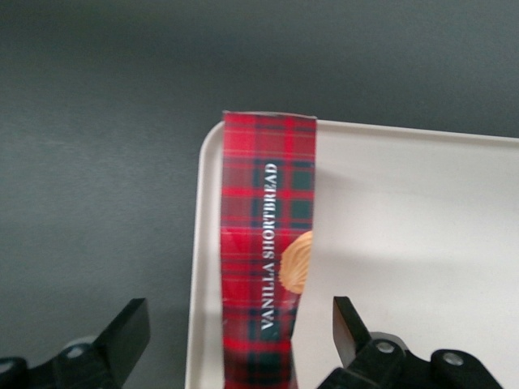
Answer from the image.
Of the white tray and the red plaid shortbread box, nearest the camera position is the red plaid shortbread box.
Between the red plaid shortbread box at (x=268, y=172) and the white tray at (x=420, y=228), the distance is seven inches.
